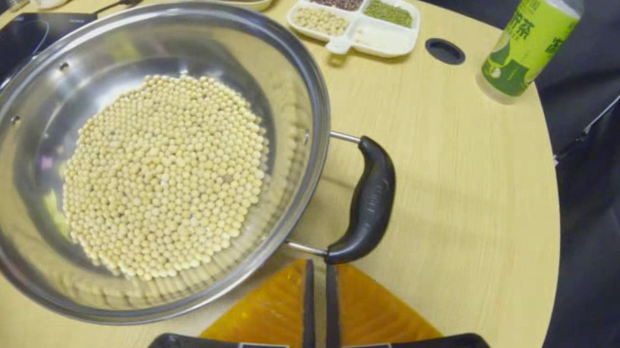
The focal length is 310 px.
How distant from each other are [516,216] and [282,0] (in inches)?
16.81

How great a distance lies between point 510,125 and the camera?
28.5cm

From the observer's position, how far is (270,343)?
8.4cm

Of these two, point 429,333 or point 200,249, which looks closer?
point 429,333

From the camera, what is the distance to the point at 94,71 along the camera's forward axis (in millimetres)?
213

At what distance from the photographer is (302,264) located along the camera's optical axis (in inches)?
5.65

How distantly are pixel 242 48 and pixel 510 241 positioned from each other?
0.29m

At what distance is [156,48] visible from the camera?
0.737 feet

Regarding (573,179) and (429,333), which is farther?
(573,179)

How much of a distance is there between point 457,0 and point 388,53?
1.182ft

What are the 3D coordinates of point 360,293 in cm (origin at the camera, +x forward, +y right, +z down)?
(11.7, 2.0, 5.6)

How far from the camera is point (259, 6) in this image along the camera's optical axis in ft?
1.11

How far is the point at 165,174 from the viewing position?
0.683 ft

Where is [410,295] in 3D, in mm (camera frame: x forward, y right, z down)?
(198, 71, 101)

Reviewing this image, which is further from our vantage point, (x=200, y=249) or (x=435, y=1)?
(x=435, y=1)

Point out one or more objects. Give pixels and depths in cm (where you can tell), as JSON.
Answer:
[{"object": "steel pot", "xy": [30, 127]}, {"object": "wooden bench", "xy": [458, 175], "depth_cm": 25.0}, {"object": "green bottle", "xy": [530, 32], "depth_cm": 21.1}]

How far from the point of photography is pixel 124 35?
0.21 metres

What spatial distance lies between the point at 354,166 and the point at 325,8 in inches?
9.96
